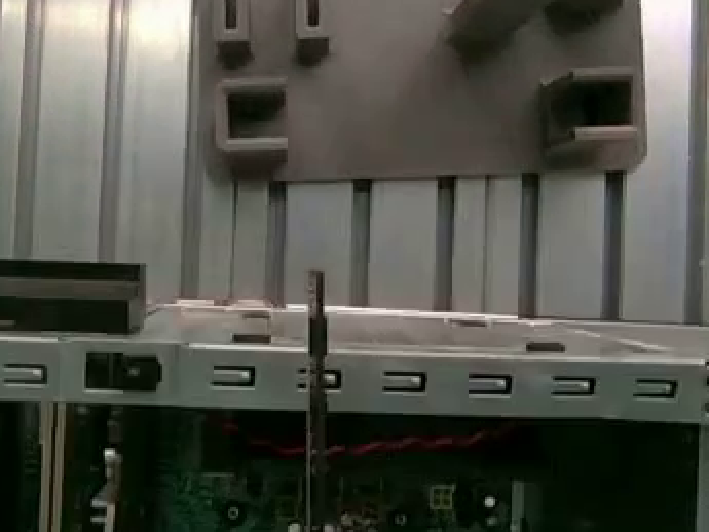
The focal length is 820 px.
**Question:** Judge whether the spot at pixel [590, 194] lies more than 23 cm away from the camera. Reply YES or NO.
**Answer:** YES

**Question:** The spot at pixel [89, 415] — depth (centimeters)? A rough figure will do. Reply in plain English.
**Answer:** Approximately 35 cm.

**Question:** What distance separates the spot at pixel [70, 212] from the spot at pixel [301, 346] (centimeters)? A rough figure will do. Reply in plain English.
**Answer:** Just about 19 cm.

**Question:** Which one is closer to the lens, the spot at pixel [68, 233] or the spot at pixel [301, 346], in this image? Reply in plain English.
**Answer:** Closer: the spot at pixel [301, 346]

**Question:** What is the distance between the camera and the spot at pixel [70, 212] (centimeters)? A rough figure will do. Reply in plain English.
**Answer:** It's about 37 cm away.

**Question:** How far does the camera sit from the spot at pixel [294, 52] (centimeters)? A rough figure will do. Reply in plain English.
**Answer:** Maybe 37 cm.

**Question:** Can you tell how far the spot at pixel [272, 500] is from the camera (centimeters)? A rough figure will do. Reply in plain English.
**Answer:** 36 cm or so.

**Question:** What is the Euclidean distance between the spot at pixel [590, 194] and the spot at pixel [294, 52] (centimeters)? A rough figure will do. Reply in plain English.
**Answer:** It comes to 15 cm.

